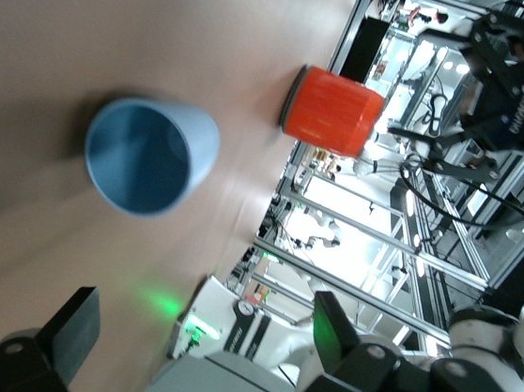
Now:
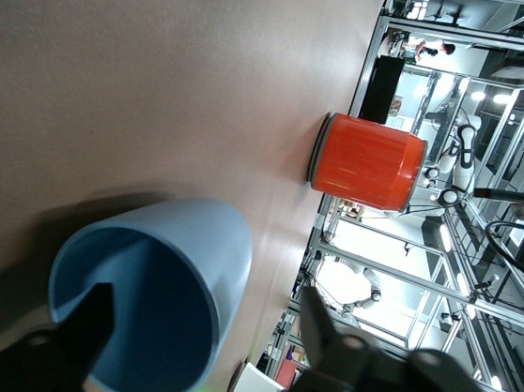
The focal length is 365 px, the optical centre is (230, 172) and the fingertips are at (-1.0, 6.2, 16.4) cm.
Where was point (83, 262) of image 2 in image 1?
[110, 127]
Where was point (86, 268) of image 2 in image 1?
[111, 132]
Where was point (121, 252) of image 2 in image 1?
[134, 127]
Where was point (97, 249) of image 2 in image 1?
[119, 121]
